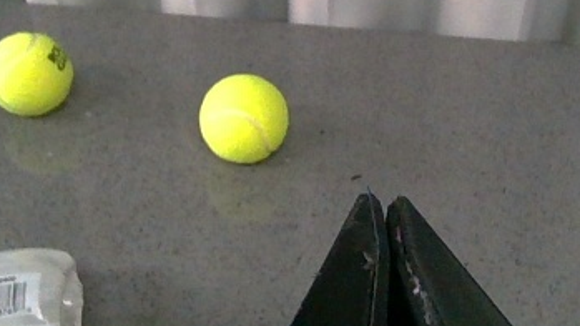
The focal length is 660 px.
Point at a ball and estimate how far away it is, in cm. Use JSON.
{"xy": [245, 108], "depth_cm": 48.3}
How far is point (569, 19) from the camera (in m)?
0.706
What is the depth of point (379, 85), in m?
0.605
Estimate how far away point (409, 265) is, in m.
0.081
